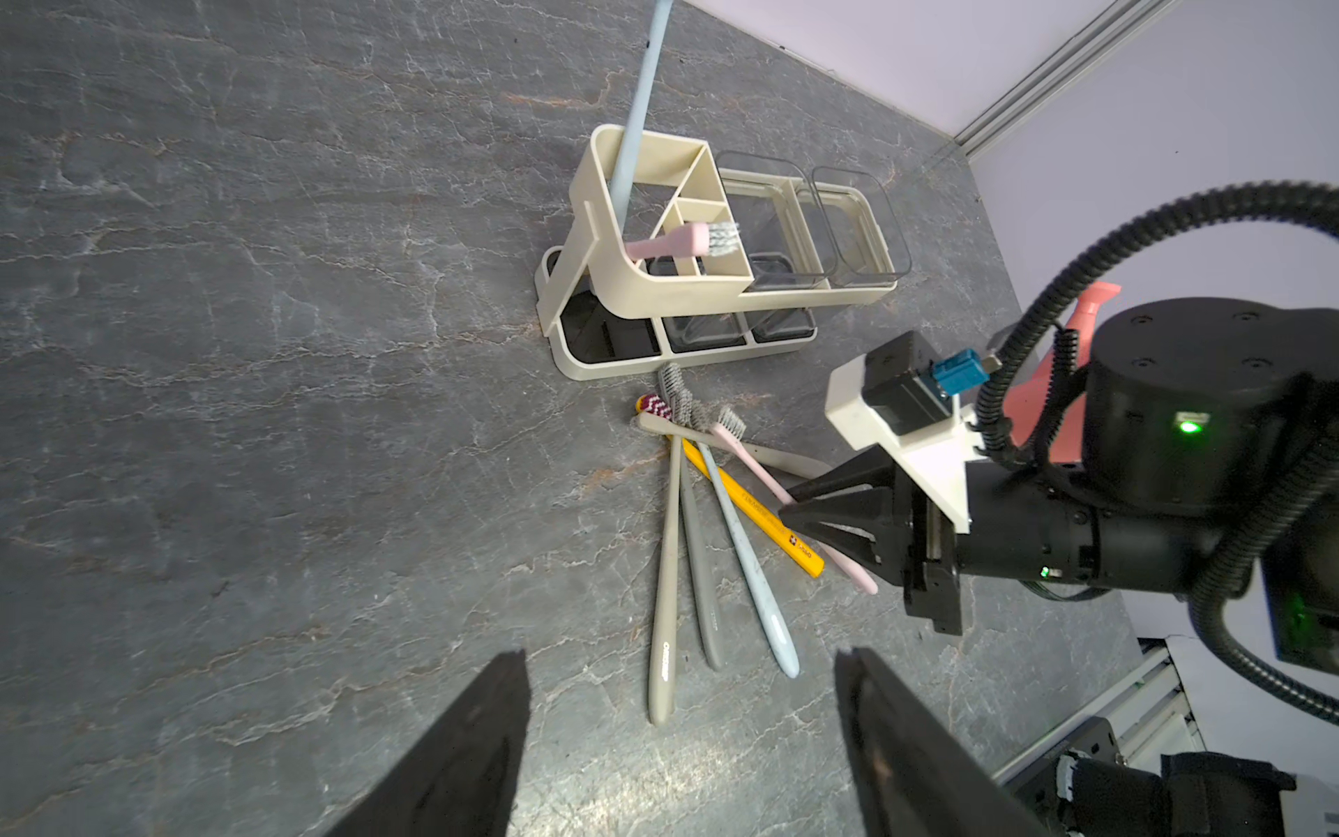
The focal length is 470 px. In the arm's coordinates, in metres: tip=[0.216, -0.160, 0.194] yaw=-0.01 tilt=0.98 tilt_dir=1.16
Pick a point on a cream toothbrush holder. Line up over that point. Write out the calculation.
Cream toothbrush holder: at (588, 218)
Spot straight below the gripper: (498, 645)
Error right in the image ≈ -0.004 m
Error up in the image ≈ 0.175 m
Image right, in the arm's axes = (cos(yaw), sin(yaw)) = (cos(-0.01), sin(-0.01)) = (1.000, -0.010)
Image up, in the arm's axes = (-sin(yaw), cos(yaw)) = (0.010, 1.000)
Move = error right × image right + error up × image up = -0.004 × (1.000, -0.010) + 0.175 × (0.010, 1.000) = (-0.002, 0.175) m
Target = tip + move = (0.216, -0.160) + (-0.002, 0.175) = (0.214, 0.015) m
Distance to move = √((-0.002)² + 0.175²) = 0.175 m
Lined up already (within 0.02 m)? 0.175 ≥ 0.02, so no
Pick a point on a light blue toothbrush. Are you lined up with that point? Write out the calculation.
Light blue toothbrush: at (638, 108)
Spot straight below the gripper: (498, 645)
Error right in the image ≈ 0.006 m
Error up in the image ≈ 0.214 m
Image right, in the arm's axes = (cos(yaw), sin(yaw)) = (cos(-0.01), sin(-0.01)) = (1.000, -0.010)
Image up, in the arm's axes = (-sin(yaw), cos(yaw)) = (0.010, 1.000)
Move = error right × image right + error up × image up = 0.006 × (1.000, -0.010) + 0.214 × (0.010, 1.000) = (0.008, 0.214) m
Target = tip + move = (0.216, -0.160) + (0.008, 0.214) = (0.224, 0.054) m
Distance to move = √(0.008² + 0.214²) = 0.214 m
Lined up (within 0.02 m)? 0.214 ≥ 0.02, so no
